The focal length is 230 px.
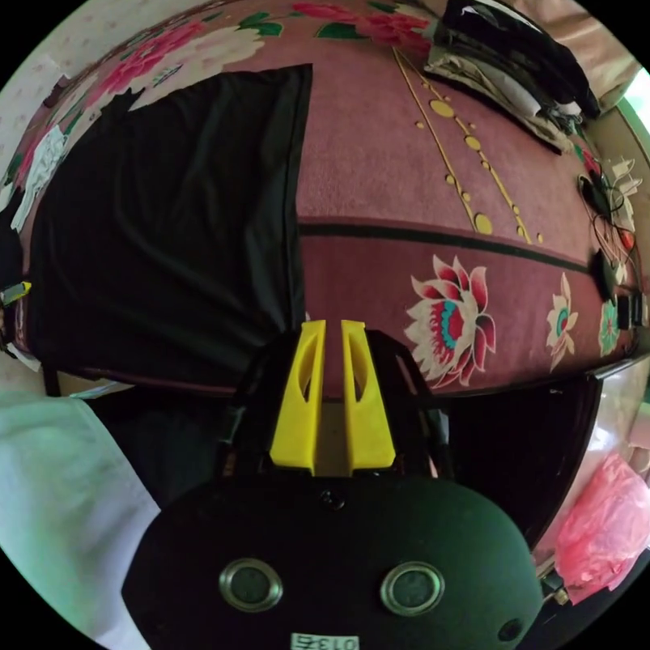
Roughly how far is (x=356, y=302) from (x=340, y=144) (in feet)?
0.763

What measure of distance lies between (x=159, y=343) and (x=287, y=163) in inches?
11.96

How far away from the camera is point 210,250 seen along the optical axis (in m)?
0.266

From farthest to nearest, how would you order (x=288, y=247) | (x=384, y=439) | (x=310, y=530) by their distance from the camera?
(x=288, y=247) → (x=384, y=439) → (x=310, y=530)

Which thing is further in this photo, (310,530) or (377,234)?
(377,234)

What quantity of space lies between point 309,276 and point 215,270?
12.1 cm

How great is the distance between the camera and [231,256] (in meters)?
0.265

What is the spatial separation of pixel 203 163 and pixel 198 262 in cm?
16.1

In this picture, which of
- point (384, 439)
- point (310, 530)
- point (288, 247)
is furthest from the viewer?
point (288, 247)

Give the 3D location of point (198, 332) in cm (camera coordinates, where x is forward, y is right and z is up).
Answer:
(27.1, -16.4, -0.9)

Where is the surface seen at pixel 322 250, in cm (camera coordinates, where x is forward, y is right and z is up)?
(26.8, -0.3, 9.0)

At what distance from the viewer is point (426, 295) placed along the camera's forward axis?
0.272 meters

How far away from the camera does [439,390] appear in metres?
0.293

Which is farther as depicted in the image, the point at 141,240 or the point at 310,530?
the point at 141,240

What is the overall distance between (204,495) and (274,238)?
26.3 centimetres

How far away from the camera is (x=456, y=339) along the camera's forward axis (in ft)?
0.904

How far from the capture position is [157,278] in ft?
0.874

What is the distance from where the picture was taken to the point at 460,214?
0.883 ft

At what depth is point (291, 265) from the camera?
262 millimetres

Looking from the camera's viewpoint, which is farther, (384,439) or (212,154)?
(212,154)

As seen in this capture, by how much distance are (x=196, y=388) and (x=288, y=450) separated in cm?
29.2

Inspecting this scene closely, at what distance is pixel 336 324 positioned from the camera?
26.9 centimetres

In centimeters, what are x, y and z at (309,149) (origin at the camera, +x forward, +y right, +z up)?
(26.7, -2.3, 24.8)
